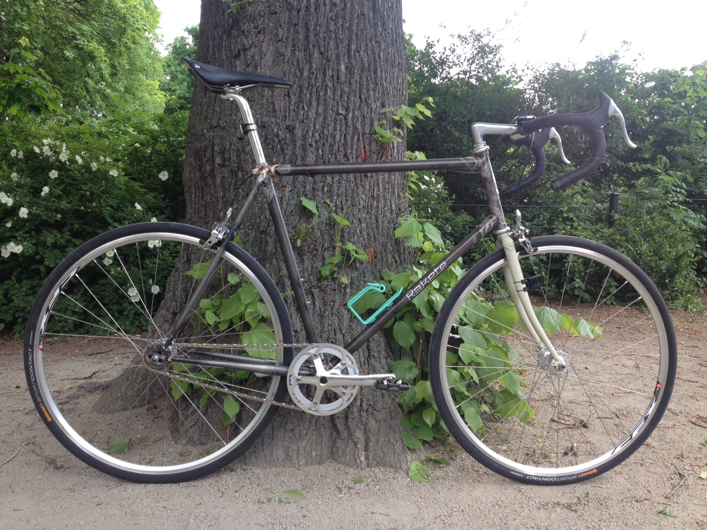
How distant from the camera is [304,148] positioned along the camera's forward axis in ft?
7.45

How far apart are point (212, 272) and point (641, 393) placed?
98.3 inches

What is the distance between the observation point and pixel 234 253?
6.72 ft

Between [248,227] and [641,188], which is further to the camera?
[641,188]

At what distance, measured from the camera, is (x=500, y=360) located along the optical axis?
7.28 feet

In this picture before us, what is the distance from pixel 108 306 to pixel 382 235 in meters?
3.13

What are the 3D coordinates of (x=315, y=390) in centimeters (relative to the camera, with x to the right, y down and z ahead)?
(-17, 56, 216)

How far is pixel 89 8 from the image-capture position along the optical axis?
1255 cm

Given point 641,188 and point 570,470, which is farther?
point 641,188

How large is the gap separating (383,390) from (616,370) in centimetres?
202

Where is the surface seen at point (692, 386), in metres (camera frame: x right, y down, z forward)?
(2.20, 0.79, 3.11)

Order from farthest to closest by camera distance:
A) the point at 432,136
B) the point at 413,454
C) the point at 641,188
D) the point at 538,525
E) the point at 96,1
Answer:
the point at 96,1 > the point at 432,136 > the point at 641,188 > the point at 413,454 > the point at 538,525

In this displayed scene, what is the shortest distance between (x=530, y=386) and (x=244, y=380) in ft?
5.26

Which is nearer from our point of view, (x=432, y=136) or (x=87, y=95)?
(x=432, y=136)

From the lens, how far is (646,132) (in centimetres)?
732

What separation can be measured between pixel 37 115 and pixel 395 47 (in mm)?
4835

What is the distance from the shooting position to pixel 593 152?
193cm

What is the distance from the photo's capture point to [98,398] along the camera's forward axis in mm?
2832

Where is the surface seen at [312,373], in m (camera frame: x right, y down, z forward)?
(-0.17, 0.46, 2.02)

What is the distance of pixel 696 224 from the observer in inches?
231

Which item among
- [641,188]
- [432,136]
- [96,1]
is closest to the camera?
[641,188]

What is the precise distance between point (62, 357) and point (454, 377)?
10.5 feet

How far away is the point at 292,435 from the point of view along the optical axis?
87.0 inches
